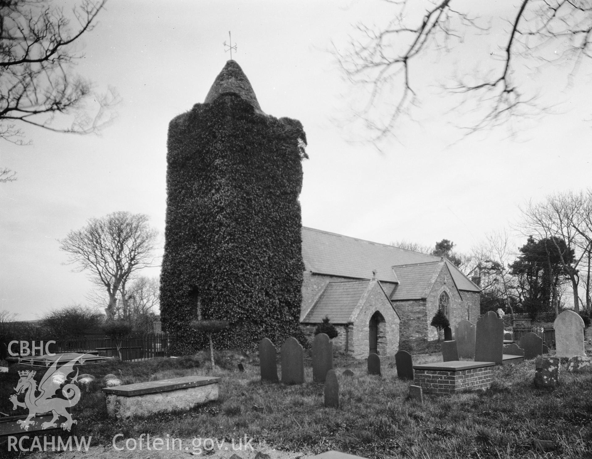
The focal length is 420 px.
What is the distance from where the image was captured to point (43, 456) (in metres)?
5.55

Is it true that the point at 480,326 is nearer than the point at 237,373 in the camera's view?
Yes

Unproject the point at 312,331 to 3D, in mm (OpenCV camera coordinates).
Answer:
(768, 4868, 20250)

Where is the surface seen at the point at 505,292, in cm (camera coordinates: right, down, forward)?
(1980, 595, 3991)

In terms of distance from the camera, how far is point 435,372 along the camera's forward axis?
326 inches

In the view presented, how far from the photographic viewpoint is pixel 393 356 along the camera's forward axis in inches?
776

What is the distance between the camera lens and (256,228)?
733 inches

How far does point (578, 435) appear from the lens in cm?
495

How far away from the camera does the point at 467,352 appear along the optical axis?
13.7 metres

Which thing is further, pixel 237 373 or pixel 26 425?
pixel 237 373

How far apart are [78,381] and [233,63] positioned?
644 inches

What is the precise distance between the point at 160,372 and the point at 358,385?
21.2 ft

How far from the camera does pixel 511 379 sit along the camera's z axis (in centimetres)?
895

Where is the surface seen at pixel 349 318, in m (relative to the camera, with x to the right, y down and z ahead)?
(2.44, 4.05, 19.30)

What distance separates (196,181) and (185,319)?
20.8 feet

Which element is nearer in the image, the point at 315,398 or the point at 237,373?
the point at 315,398

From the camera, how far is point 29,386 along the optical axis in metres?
7.22

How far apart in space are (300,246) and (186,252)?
5431 millimetres

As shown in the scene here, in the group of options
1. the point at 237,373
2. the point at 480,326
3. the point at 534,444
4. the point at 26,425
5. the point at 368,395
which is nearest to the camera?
the point at 534,444

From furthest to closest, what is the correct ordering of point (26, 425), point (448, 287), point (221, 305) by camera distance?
point (448, 287)
point (221, 305)
point (26, 425)

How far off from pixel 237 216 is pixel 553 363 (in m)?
13.0

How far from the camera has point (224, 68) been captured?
2077 cm

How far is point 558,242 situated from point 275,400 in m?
37.2
